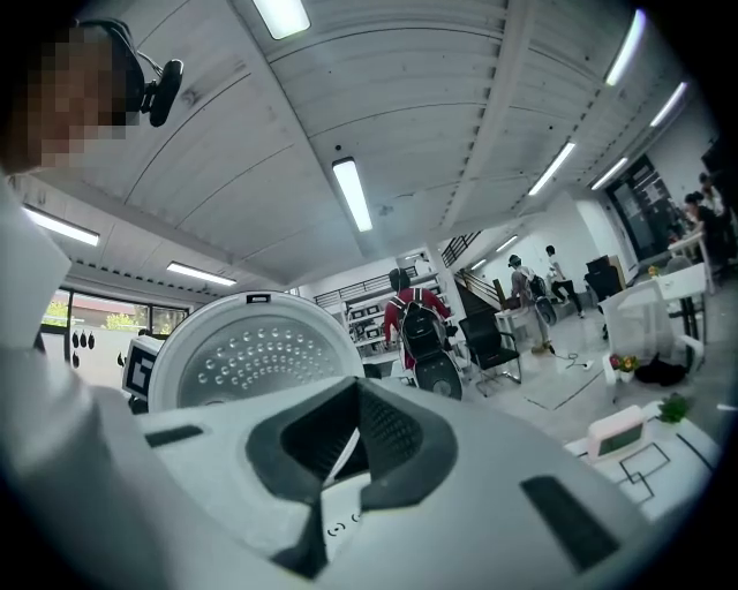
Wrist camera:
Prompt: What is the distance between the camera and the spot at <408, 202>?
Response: 245 centimetres

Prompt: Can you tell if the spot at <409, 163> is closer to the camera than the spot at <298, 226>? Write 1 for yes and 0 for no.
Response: 1

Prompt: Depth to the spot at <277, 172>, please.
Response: 144 centimetres

